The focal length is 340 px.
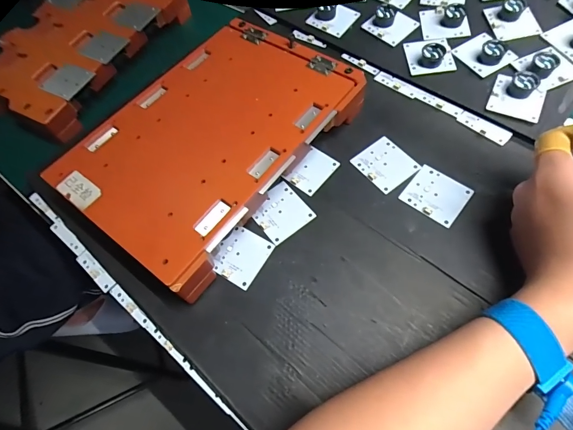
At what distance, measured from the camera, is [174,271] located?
0.235 m

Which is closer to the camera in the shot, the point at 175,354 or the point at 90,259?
the point at 175,354

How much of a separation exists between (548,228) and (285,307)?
0.594 ft

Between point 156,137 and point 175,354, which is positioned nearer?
point 175,354

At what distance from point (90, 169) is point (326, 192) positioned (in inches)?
7.76

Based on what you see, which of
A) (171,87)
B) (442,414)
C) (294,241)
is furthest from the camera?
(171,87)

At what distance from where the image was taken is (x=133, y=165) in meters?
0.270

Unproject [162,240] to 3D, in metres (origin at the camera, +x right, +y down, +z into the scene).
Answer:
(-0.088, 0.018, 0.243)

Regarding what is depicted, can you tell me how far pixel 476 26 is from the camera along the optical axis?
35.8 centimetres

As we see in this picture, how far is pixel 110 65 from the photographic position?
381mm

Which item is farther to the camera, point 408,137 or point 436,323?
point 408,137

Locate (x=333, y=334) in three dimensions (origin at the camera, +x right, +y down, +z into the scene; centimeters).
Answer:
(3.5, 8.8, 25.1)

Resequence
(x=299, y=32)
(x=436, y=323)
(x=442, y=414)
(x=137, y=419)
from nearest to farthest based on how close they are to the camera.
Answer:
(x=442, y=414), (x=436, y=323), (x=299, y=32), (x=137, y=419)

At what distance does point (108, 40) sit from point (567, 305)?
484 mm

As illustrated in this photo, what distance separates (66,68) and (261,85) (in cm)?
22.8

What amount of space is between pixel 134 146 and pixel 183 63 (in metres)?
0.106

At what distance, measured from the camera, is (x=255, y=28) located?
0.347m

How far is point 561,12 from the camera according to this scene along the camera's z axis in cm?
35.2

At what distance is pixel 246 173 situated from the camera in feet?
0.875

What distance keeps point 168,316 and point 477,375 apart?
0.211 meters

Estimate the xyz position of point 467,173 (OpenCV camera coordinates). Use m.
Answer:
(0.158, -0.036, 0.298)

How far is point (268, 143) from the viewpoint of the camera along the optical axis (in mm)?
280

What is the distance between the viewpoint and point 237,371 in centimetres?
24.4
